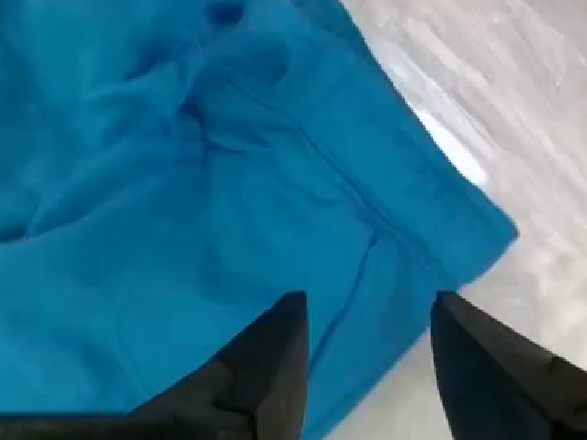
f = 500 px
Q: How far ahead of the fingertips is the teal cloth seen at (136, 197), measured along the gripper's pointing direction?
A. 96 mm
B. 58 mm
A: A
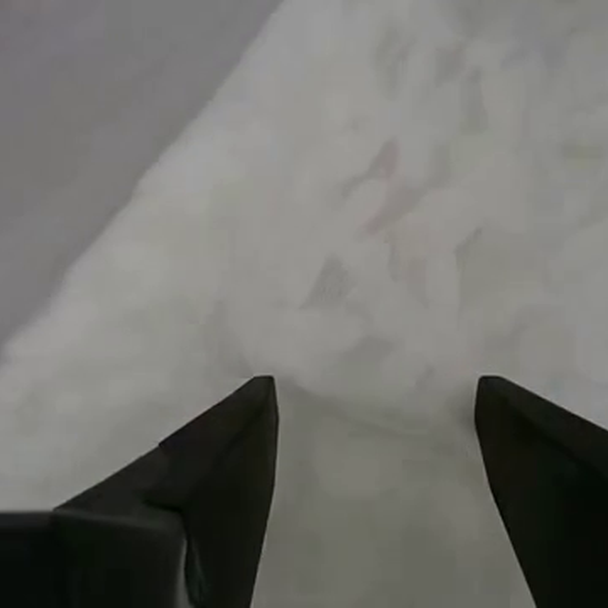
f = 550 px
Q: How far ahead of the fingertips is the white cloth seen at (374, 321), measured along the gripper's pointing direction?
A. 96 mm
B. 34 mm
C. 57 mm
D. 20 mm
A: B
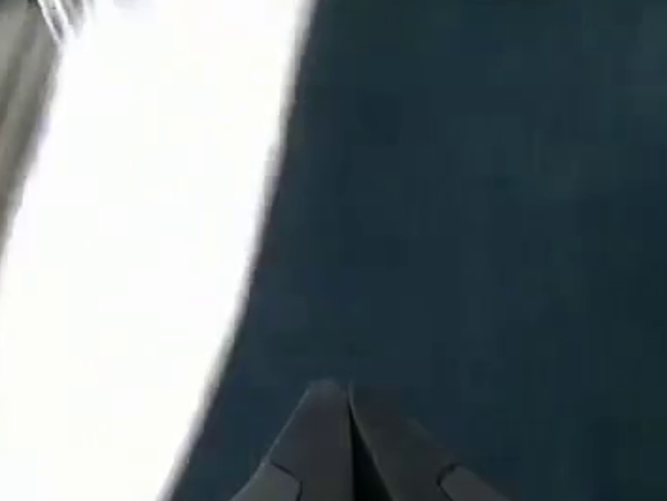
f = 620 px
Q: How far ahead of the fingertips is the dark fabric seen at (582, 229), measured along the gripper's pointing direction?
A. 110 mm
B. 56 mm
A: A
